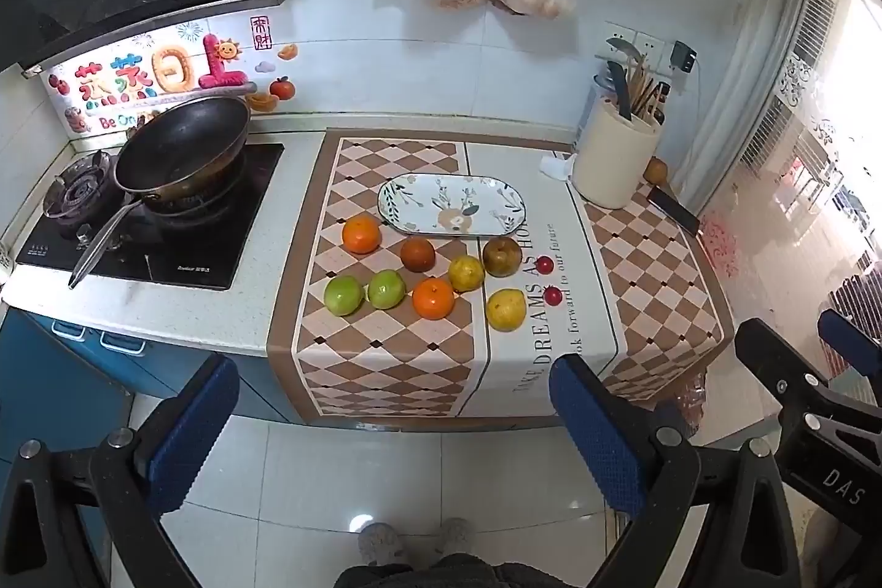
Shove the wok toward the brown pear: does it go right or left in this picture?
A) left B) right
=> B
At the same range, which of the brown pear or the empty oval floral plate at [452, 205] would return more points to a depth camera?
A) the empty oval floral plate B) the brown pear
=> A
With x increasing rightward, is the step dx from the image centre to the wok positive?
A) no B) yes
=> A
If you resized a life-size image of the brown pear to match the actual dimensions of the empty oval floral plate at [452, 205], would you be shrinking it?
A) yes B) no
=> B
